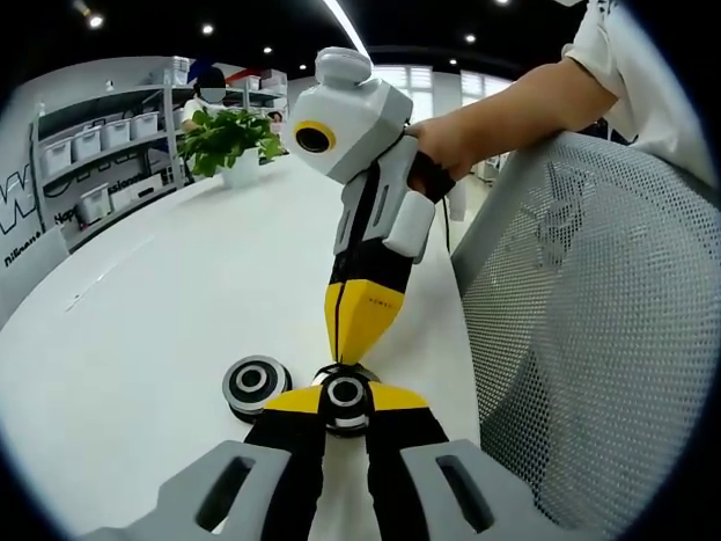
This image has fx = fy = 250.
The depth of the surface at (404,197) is 11.9cm.
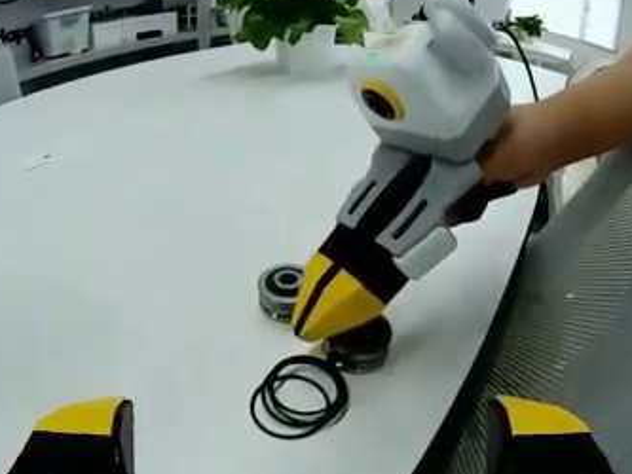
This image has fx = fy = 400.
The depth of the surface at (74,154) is 50.8cm.
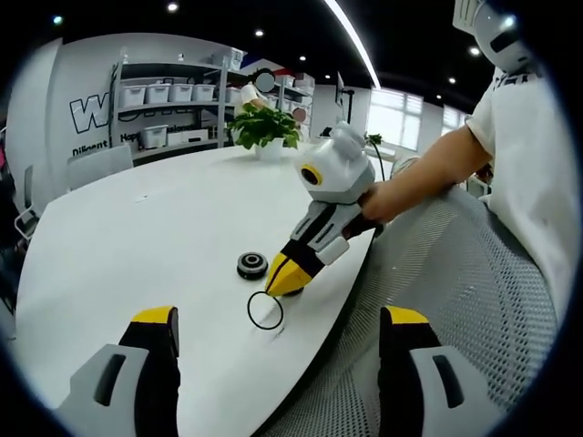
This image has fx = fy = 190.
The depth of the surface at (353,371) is 14.9cm.
